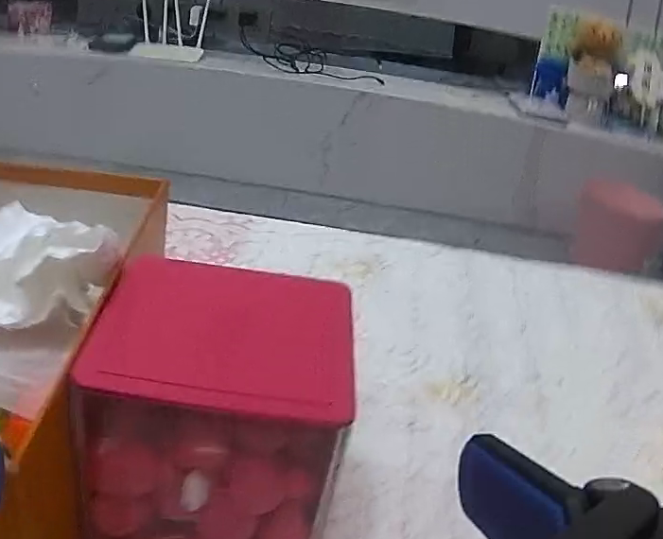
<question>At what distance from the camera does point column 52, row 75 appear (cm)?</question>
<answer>176.6</answer>
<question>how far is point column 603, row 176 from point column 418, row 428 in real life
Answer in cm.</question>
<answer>155.9</answer>
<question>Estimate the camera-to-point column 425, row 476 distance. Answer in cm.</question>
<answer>42.0</answer>
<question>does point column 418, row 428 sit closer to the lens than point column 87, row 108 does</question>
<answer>Yes</answer>
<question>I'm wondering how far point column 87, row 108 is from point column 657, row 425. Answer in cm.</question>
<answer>168.8</answer>
